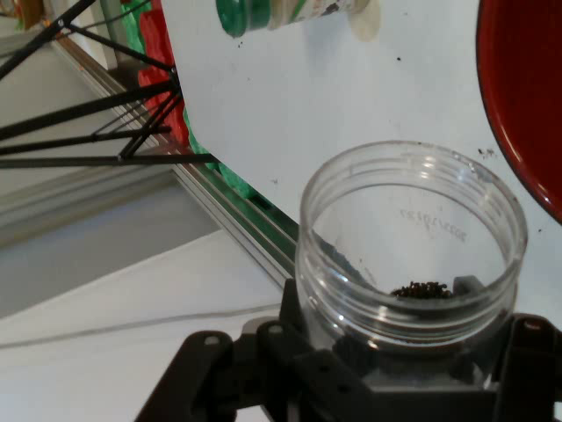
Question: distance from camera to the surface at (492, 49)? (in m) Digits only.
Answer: 0.227

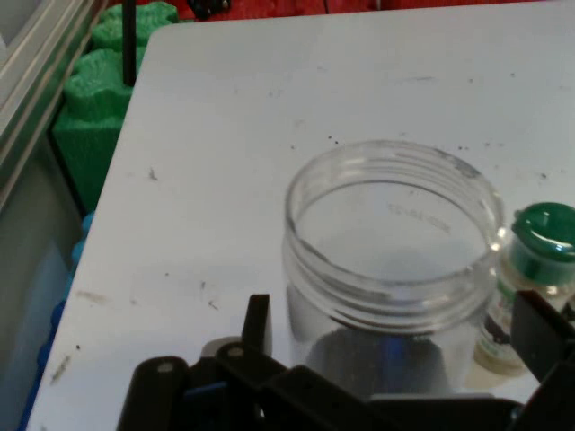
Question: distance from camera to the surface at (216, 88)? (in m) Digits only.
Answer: 0.564

